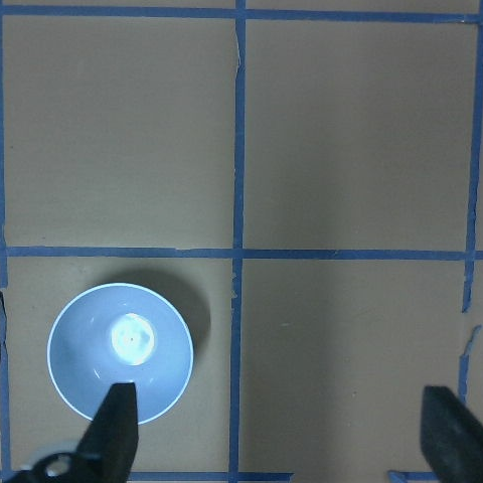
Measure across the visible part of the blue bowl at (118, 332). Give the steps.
True span ≈ 13.9 cm
Edge pixels: (47, 346), (193, 358)
Span in the image = sqrt((193 - 47)^2 + (358 - 346)^2) = 146 px
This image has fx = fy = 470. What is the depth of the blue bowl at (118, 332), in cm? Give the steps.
Distance from the camera = focal length * true span / span in the image = 470 * 13.9 / 146 = 44.7 cm
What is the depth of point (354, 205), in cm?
47.8
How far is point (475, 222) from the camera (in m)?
0.480
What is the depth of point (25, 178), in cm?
47.6
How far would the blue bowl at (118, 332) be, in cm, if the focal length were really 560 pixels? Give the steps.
Distance from the camera = focal length * true span / span in the image = 560 * 13.9 / 146 = 53.3 cm
